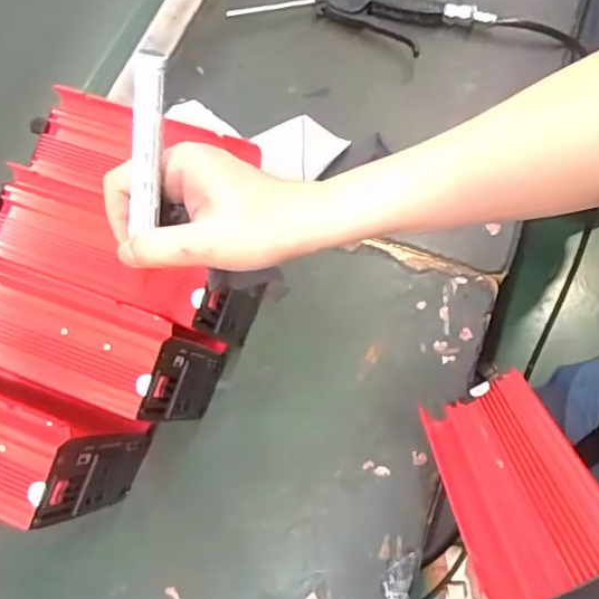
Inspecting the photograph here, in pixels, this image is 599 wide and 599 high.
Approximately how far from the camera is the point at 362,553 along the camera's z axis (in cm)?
48.9

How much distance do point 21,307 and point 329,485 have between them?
266 mm

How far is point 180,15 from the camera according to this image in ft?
2.300

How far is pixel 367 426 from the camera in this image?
0.531 m

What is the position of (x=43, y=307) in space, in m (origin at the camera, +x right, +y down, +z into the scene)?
(-0.170, 0.006, 0.427)

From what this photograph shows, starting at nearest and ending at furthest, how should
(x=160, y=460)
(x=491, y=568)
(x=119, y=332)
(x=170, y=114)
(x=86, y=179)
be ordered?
(x=491, y=568) → (x=119, y=332) → (x=86, y=179) → (x=160, y=460) → (x=170, y=114)

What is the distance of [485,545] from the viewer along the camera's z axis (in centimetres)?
30.7

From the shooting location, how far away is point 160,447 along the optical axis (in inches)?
20.74

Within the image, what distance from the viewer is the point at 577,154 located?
33.8cm

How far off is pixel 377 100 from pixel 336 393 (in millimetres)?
304

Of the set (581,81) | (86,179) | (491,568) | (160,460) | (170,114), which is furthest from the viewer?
(170,114)

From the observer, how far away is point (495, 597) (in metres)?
0.282

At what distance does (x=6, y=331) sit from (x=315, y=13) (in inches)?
18.11

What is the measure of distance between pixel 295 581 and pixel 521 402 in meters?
0.221

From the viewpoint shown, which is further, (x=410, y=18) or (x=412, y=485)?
(x=410, y=18)

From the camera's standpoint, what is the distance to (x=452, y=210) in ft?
1.179

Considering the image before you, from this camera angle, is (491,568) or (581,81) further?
(581,81)

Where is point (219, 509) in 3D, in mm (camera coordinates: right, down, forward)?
(-63, 166, 510)

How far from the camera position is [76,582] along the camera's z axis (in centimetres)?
48.7

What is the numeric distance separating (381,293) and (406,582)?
0.236 meters

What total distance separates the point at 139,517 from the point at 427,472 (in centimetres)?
23.0

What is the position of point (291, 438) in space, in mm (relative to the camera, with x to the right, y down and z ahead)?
(-7, 115, 530)

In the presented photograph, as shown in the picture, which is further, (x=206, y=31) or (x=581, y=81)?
(x=206, y=31)
